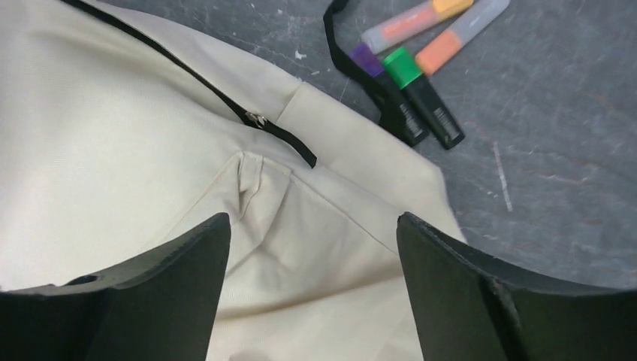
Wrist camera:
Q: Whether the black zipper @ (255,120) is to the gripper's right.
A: nope
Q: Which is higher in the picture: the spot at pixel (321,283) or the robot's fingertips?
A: the robot's fingertips
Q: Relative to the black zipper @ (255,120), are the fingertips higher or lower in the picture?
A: lower
